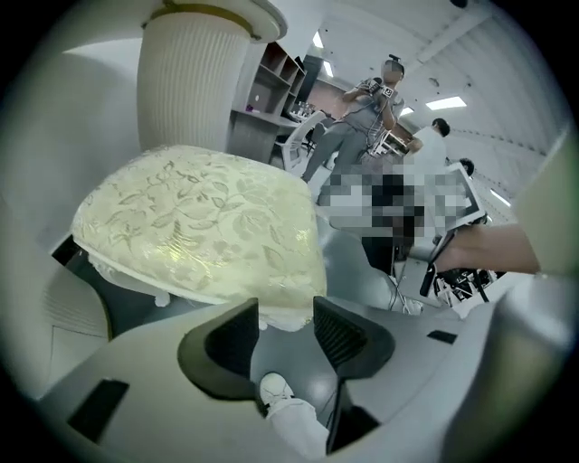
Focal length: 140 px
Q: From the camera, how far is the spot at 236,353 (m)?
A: 0.067 m
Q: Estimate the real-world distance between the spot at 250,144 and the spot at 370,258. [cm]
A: 114.4 cm
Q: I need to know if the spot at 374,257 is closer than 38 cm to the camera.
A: yep
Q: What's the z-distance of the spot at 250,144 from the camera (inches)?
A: 37.2 in
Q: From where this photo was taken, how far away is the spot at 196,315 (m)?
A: 0.063 m
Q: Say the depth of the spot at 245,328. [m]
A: 0.079 m
